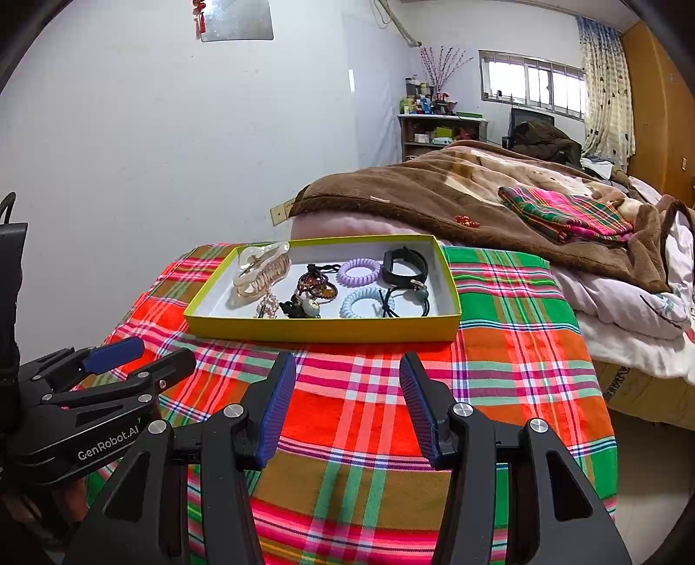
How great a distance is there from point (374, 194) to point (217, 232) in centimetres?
77.7

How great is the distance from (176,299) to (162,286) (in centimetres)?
7.0

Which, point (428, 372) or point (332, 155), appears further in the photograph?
point (332, 155)

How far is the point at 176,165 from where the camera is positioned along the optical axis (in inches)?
30.02

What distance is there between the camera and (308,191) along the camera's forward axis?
0.59 metres

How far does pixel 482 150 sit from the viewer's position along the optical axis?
132.9 centimetres

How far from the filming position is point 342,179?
0.58 m

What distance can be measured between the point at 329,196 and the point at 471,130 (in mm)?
1983

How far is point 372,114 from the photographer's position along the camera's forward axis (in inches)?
64.18

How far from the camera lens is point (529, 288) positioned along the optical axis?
10.72 inches

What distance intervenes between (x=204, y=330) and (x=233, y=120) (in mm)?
1032

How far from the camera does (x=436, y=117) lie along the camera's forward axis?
1.76m

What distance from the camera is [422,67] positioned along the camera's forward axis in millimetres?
1771

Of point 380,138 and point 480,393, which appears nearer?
point 480,393

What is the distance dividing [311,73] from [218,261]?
4.350ft

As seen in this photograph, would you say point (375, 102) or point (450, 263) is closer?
point (450, 263)

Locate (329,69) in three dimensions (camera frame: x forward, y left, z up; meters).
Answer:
(1.168, 0.092, 1.310)

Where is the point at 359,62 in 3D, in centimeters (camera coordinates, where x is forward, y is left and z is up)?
(132.8, -9.5, 157.3)

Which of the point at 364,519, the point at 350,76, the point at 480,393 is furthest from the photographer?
the point at 350,76

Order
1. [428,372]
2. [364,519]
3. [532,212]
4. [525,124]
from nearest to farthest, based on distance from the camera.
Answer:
[364,519]
[428,372]
[532,212]
[525,124]

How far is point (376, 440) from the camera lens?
0.548 ft

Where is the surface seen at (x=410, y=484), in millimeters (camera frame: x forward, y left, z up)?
(137, -42, -125)

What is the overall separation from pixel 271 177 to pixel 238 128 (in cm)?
30.0
